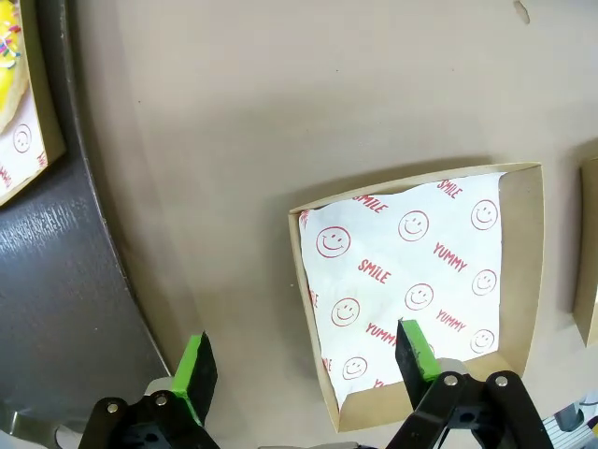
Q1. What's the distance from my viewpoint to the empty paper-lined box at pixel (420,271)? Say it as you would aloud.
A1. One hundred eighty-six millimetres.

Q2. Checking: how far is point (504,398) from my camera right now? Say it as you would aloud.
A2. Seventy-five millimetres.

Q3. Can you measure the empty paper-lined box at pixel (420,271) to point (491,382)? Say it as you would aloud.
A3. One hundred five millimetres.

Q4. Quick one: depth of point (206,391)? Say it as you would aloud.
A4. One hundred eleven millimetres.

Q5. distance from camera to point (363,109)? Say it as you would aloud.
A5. One hundred sixty-two millimetres.

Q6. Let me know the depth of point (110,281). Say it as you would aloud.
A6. One hundred eighty-two millimetres.

